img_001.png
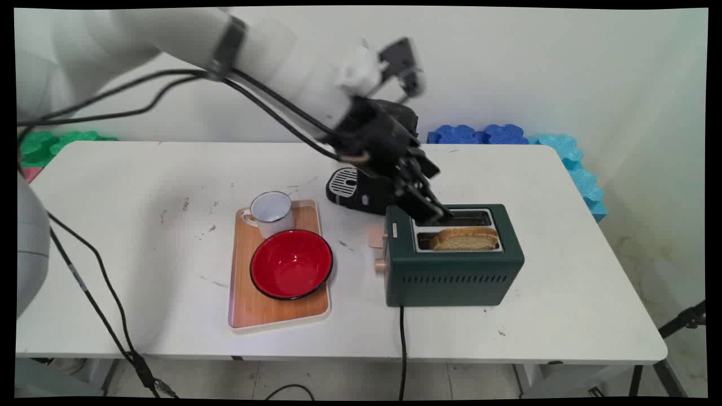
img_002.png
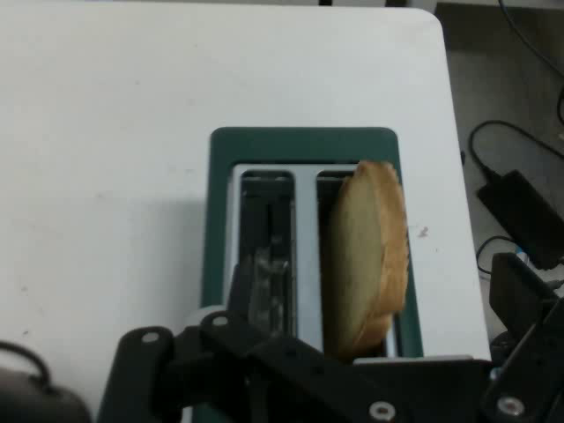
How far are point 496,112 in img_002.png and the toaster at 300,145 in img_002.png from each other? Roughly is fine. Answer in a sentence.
The segment joining point 496,112 in img_002.png and the toaster at 300,145 in img_002.png has a length of 115 cm.

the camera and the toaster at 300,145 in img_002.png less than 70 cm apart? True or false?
True

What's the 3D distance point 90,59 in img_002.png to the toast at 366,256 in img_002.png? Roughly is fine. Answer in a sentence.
The distance separating point 90,59 in img_002.png and the toast at 366,256 in img_002.png is roughly 45 cm.

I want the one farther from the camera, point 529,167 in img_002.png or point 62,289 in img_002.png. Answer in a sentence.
For point 529,167 in img_002.png versus point 62,289 in img_002.png, the deeper object is point 529,167 in img_002.png.

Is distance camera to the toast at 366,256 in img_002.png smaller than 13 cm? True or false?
False

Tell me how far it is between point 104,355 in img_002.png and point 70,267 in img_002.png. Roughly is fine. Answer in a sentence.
The 3D distance between point 104,355 in img_002.png and point 70,267 in img_002.png comes to 9 cm.

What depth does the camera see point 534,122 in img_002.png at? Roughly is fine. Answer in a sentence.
The z-distance from the camera to point 534,122 in img_002.png is 135 cm.

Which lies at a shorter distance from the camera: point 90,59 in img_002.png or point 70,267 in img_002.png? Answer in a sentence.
Depth-wise, of point 90,59 in img_002.png and point 70,267 in img_002.png, the nearer is point 70,267 in img_002.png.

